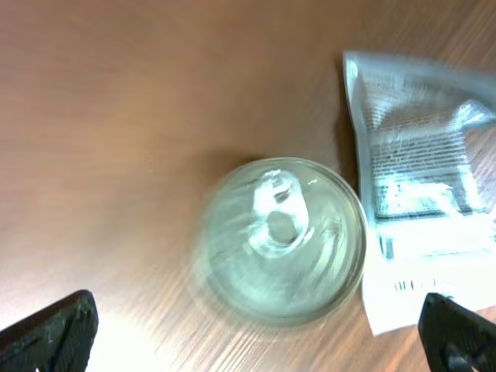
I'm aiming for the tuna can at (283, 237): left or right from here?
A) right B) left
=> A)
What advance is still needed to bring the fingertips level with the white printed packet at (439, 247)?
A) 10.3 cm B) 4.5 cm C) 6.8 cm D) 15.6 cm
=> C)
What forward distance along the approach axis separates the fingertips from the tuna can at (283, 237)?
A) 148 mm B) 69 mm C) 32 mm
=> B)
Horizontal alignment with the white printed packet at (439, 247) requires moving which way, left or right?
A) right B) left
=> A)
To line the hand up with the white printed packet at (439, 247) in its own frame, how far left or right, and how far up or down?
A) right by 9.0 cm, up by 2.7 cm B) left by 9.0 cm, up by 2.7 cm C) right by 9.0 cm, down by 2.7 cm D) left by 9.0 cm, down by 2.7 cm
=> C)
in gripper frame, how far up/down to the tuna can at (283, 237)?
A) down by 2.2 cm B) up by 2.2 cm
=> A)
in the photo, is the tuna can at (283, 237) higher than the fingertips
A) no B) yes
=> B)
